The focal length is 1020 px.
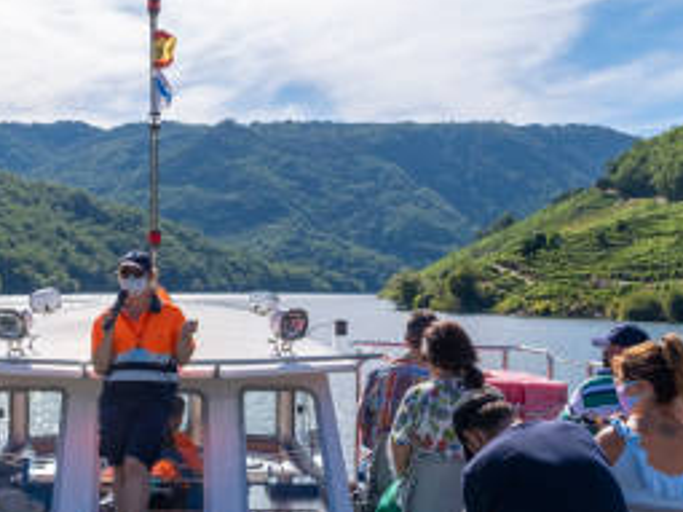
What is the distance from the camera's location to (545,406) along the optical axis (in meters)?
7.82

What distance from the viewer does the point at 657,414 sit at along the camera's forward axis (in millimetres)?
3885

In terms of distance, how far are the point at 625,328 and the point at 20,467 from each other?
3948mm

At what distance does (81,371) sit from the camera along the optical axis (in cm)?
608

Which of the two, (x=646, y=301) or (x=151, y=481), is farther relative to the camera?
(x=646, y=301)

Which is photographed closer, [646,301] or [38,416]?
[38,416]

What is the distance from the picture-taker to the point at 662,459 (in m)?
3.87

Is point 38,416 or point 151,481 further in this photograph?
point 38,416

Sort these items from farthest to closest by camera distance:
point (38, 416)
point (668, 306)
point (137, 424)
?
point (668, 306) > point (38, 416) > point (137, 424)

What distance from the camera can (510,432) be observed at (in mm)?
3412

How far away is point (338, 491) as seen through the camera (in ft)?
21.9

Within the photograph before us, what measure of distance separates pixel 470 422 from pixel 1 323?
12.2 feet

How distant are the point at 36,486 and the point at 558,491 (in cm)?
420

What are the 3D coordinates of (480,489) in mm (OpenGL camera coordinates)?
(453, -762, -3392)

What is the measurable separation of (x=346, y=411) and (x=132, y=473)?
18.6m

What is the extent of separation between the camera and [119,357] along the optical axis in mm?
5842

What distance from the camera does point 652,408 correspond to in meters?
3.89

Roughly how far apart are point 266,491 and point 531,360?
1670 inches

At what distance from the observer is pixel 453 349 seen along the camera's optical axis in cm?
485

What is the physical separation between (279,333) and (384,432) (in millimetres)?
916

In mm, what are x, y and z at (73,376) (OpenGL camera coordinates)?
(-1629, -731, -6136)

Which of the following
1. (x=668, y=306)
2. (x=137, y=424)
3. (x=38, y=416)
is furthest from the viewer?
(x=668, y=306)

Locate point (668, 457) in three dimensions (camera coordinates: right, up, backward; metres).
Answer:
(1.21, -0.74, -3.87)
